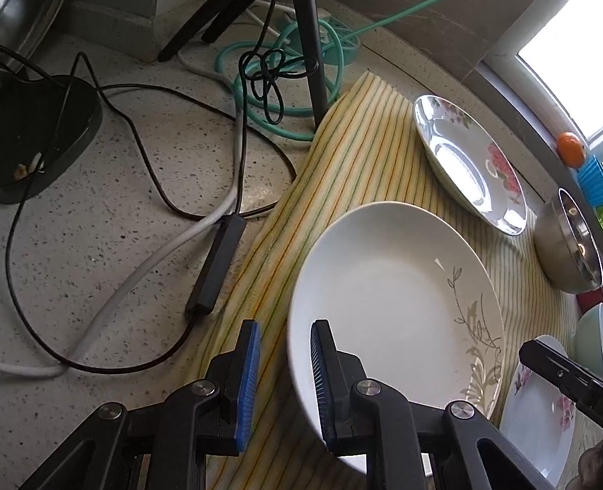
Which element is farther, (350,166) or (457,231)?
(457,231)

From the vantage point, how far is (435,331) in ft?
0.69

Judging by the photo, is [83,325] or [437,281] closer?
[83,325]

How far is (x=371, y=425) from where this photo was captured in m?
0.07

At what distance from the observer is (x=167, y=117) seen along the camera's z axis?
23.2 centimetres

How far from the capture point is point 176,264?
19.0cm

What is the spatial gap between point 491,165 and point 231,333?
350mm

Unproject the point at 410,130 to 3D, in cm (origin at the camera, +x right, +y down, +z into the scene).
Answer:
(11.6, -12.1, 29.7)

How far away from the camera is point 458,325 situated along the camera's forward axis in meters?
0.22

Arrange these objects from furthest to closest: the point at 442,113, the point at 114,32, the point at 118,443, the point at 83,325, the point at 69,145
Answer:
the point at 442,113 > the point at 114,32 > the point at 69,145 > the point at 83,325 > the point at 118,443

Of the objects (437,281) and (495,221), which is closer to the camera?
(437,281)

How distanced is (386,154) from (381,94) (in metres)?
0.10

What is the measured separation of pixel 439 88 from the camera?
434 millimetres

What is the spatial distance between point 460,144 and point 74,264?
0.40 metres

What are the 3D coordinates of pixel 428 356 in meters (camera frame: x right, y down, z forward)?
(0.091, 0.079, 0.198)

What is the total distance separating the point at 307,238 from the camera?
19.6cm

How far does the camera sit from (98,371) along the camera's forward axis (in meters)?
0.14

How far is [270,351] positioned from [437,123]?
0.966 feet

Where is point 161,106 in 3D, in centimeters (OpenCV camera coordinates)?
(-12.3, -12.4, 23.5)

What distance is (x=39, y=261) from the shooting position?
0.15m

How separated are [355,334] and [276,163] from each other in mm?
153

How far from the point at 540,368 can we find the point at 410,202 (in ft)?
0.55

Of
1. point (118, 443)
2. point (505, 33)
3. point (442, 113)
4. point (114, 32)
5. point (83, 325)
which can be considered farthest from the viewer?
point (505, 33)
